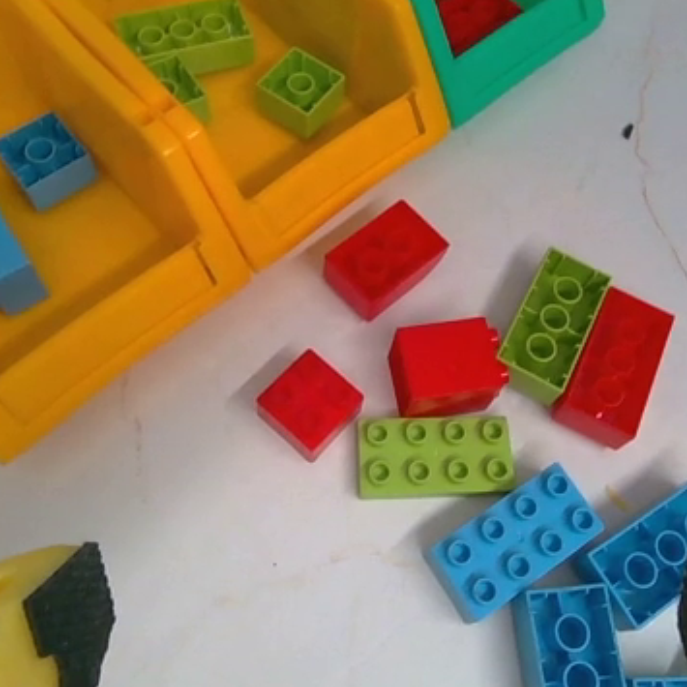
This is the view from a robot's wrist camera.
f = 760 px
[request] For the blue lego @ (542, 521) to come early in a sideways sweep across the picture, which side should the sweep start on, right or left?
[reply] right
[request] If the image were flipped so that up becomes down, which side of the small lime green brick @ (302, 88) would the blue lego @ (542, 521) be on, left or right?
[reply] right
